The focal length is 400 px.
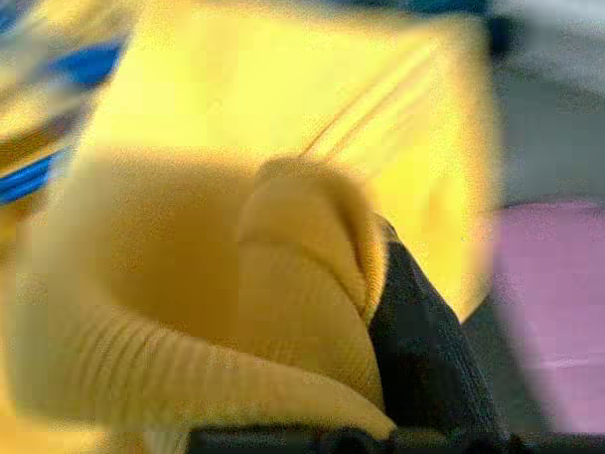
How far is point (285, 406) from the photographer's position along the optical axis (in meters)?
0.06

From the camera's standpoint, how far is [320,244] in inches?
2.63

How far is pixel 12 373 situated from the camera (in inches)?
2.94

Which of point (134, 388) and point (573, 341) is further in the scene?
point (573, 341)

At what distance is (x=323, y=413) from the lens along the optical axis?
6.1cm

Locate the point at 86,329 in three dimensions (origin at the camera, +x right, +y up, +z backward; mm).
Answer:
(-40, -19, -73)

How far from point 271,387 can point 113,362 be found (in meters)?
0.03

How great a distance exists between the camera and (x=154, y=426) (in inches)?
2.36

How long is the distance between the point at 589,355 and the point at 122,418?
1.930ft

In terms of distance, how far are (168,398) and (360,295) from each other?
0.03m

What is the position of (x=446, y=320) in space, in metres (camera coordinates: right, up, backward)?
(0.023, -0.015, -0.065)

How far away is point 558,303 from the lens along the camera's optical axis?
53.4cm

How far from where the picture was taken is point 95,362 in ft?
0.22

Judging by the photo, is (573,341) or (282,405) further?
(573,341)

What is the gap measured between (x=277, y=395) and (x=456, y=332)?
0.100 feet

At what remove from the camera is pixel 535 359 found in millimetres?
484

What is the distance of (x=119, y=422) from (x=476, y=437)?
0.05 meters

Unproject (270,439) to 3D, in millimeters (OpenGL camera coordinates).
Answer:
(-4, -29, -55)

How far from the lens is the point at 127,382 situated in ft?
0.21
